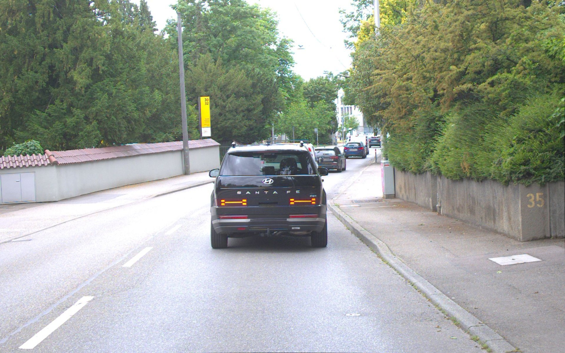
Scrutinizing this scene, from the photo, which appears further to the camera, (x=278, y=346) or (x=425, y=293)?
(x=425, y=293)

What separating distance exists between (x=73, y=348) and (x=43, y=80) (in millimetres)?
37606

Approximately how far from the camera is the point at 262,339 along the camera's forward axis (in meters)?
8.36

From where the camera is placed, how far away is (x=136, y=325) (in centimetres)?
901

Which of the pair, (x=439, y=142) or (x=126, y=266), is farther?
(x=439, y=142)

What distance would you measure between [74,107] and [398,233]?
31120 mm

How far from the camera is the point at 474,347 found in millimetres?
8010

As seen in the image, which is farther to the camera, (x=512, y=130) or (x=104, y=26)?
(x=104, y=26)

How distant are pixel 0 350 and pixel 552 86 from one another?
10869 mm

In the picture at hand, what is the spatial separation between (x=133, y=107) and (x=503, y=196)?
30.6 meters

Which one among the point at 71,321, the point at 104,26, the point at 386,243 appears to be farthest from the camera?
the point at 104,26

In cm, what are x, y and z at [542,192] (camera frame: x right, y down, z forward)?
(369, 28, 1420)

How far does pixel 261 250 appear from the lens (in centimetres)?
1584

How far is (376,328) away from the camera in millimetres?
8912

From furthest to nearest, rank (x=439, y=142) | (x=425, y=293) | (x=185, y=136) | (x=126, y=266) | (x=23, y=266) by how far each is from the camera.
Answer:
(x=185, y=136) → (x=439, y=142) → (x=23, y=266) → (x=126, y=266) → (x=425, y=293)

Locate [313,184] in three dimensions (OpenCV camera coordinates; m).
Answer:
(0.50, 0.18, 15.21)

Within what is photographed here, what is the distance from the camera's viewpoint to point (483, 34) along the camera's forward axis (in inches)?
725

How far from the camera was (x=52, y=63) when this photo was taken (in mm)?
44383

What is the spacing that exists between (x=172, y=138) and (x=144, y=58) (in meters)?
8.36

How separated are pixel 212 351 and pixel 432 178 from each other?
16.3 m

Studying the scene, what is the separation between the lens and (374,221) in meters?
20.8

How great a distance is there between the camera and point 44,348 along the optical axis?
802 centimetres

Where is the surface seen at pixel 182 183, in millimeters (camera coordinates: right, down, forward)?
(-4585, 470, 47145)
